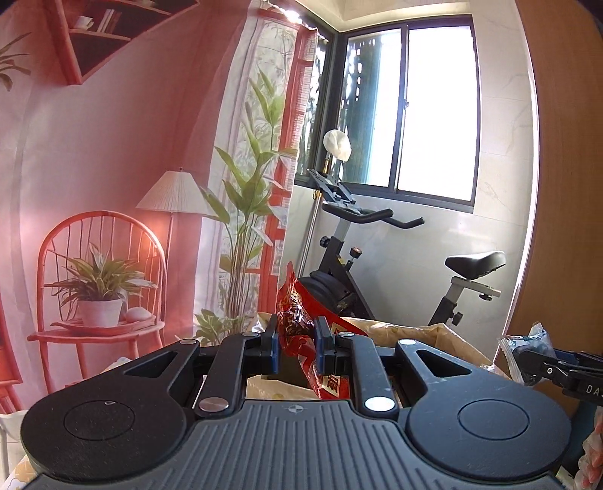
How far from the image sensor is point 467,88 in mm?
1113

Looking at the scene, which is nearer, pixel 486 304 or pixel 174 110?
pixel 174 110

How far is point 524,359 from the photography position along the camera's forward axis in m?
0.179

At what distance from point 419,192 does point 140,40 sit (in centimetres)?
144.9

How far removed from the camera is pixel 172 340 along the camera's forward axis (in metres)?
0.852

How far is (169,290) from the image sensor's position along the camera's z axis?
2.672 feet

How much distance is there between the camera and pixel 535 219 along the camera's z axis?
19.11 inches

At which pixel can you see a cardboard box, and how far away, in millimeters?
(433,334), 402 millimeters

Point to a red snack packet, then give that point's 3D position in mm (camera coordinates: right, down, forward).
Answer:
[302,324], at (2, 33, 131)

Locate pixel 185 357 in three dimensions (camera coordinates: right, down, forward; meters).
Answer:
(-0.036, 0.033, 0.082)

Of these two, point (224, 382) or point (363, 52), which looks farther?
point (363, 52)

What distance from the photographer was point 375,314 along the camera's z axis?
145.0 cm

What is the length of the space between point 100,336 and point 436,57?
2.081 meters

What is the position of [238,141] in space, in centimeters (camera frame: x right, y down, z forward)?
(-19.3, -37.6, 87.3)

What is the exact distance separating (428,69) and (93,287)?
6.293 feet

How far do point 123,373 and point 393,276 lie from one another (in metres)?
1.429

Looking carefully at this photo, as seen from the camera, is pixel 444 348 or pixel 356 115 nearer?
pixel 444 348

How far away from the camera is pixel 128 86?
0.555 m

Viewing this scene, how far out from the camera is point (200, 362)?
0.294 feet
